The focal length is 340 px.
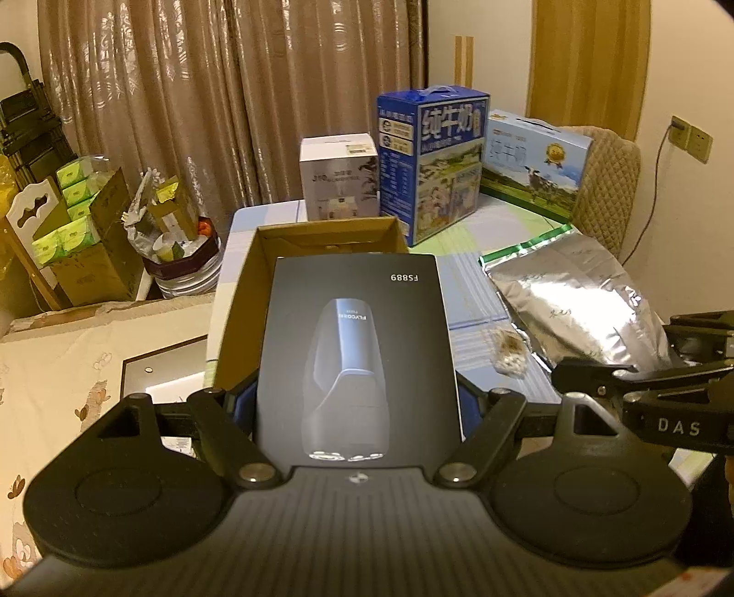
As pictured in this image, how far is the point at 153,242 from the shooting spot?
1034 mm

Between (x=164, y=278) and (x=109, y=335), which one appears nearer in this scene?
(x=109, y=335)

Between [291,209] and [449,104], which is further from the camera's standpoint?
[291,209]

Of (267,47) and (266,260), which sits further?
(267,47)

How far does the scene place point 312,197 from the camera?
1.988 feet

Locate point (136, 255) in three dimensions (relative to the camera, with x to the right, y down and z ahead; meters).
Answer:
(-0.867, -0.138, 1.132)

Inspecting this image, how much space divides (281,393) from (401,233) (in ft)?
1.267

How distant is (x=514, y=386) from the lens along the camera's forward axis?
42.2 cm

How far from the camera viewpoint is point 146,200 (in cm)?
101.1

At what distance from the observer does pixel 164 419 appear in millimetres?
82

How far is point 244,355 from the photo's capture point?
39.2cm

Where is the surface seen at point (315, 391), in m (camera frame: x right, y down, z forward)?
(-0.015, 0.034, 0.114)

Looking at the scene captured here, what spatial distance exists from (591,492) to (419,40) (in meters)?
1.678

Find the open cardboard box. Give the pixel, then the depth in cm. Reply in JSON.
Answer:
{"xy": [321, 239], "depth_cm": 51.3}

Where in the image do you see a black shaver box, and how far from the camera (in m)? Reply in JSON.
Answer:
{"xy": [358, 349], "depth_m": 0.122}

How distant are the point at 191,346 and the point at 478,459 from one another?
0.771m

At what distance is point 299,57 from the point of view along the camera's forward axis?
49.42 inches

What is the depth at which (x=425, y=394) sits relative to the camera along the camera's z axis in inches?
4.53

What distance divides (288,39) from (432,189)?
1.154 m
